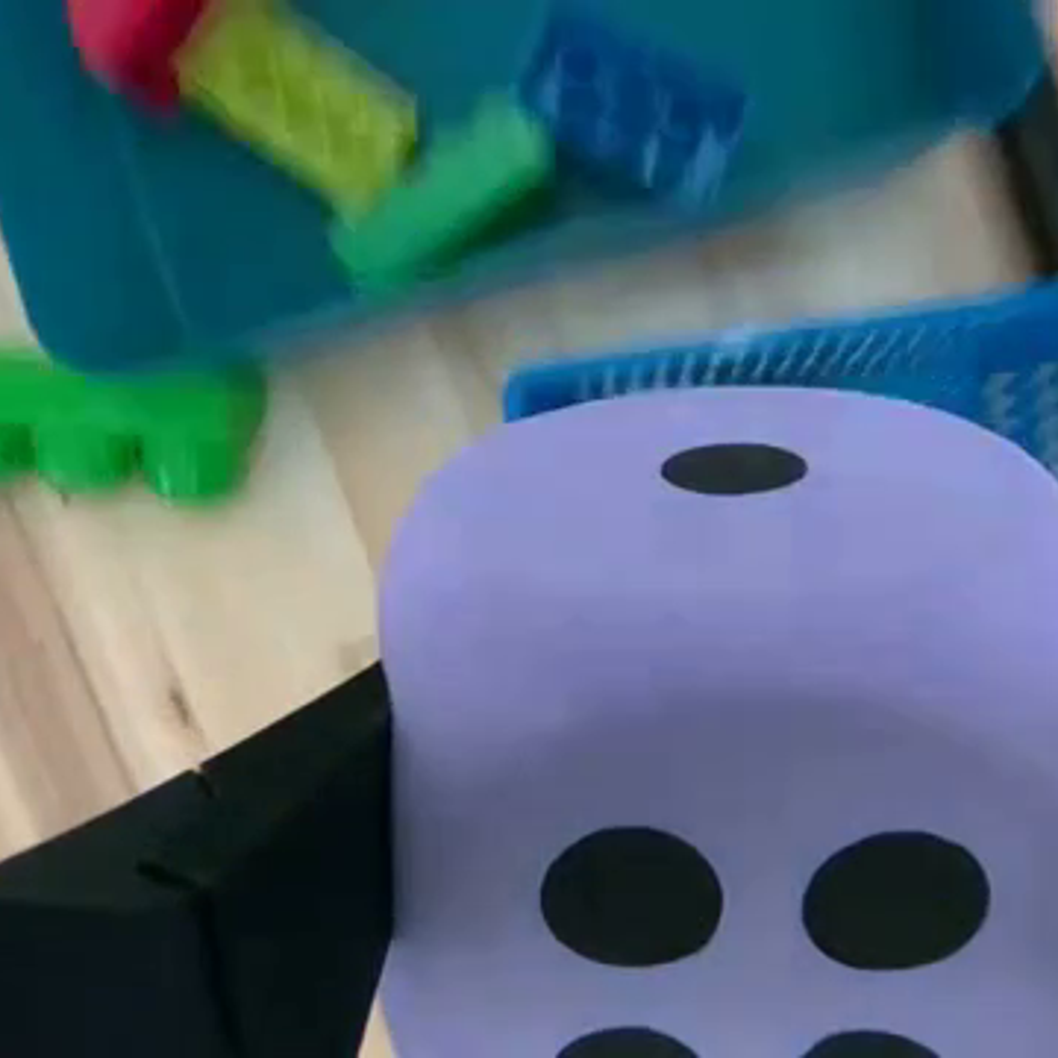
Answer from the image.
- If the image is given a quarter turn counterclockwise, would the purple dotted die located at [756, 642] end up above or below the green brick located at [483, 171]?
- above
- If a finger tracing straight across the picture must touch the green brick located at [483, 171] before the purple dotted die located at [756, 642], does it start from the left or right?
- left
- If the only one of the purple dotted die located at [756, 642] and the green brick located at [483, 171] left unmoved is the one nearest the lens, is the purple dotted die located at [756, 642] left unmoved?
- yes
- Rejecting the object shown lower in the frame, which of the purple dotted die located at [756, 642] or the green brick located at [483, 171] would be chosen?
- the green brick
